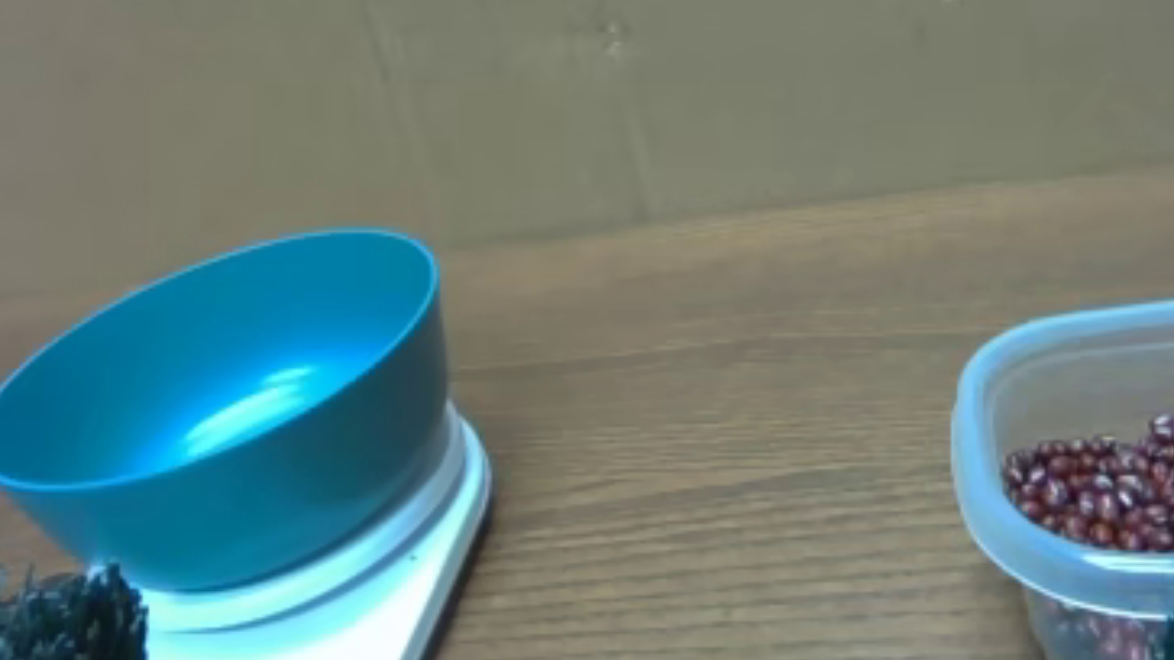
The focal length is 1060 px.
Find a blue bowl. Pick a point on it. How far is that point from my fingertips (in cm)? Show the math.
Where the fingertips would meet: pixel (655, 634), depth ≈ 9.5 cm
Blue bowl: pixel (224, 483), depth ≈ 31.5 cm
Ahead = object depth − fingertip depth = 31.5 − 9.5 = 22.0 cm
Right of the fingertips ≈ -13.0 cm
Down from the fingertips ≈ 3.6 cm
Straight-line distance = √(ahead² + right² + down²) = √(22.0² + (-13.0)² + 3.6²) = 25.8 cm
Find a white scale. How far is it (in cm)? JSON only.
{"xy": [289, 658], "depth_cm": 34.1}
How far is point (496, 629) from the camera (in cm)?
36.5
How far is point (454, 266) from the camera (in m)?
0.66
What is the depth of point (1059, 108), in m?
0.58
